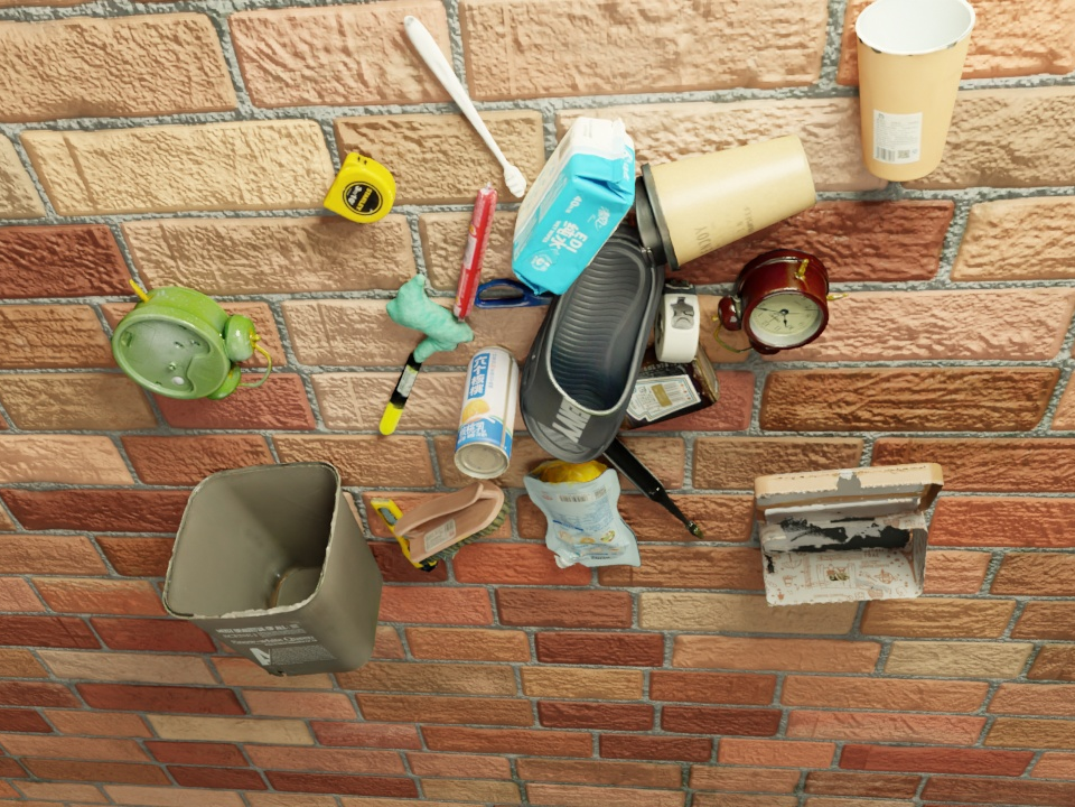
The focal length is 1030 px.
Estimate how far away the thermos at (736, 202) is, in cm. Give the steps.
Opposite edges: (636, 223), (814, 185)
Physical size across the line of sight ~ 14.9 cm
Size in pixels = sqrt((814 - 636)**2 + (223 - 185)**2) = 182 px
Distance from the camera = focal length * physical size / size in pixels = 1030 * 14.9 / 182 = 84.3 cm
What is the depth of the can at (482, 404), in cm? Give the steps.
Opposite edges: (498, 346), (478, 479)
Physical size across the line of sight ~ 13.2 cm
Size in pixels = sqrt((498 - 478)**2 + (479 - 346)**2) = 134 px
Distance from the camera = focal length * physical size / size in pixels = 1030 * 13.2 / 134 = 101.5 cm
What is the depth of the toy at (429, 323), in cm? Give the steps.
Opposite edges: (404, 283), (453, 350)
Physical size across the line of sight ~ 8.1 cm
Size in pixels = sqrt((453 - 404)**2 + (350 - 283)**2) = 83 px
Distance from the camera = focal length * physical size / size in pixels = 1030 * 8.1 / 83 = 100.5 cm
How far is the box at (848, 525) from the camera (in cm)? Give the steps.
Opposite edges: (754, 485), (942, 485)
Physical size across the line of sight ~ 20.2 cm
Size in pixels = 942 - 754 = 188 px
Distance from the camera = focal length * physical size / size in pixels = 1030 * 20.2 / 188 = 110.7 cm
